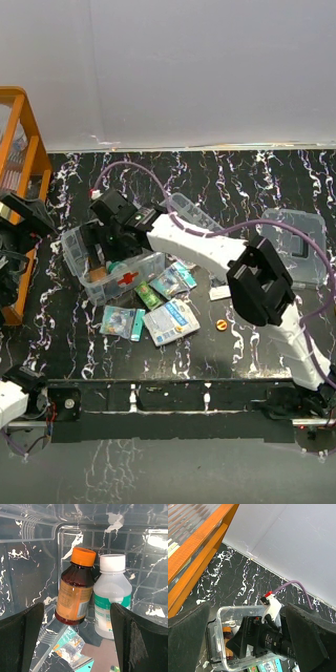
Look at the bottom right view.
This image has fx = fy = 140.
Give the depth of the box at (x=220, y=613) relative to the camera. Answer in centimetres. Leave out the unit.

36.9

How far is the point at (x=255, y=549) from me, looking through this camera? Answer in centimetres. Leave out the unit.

71.7

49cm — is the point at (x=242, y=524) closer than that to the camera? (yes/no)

no

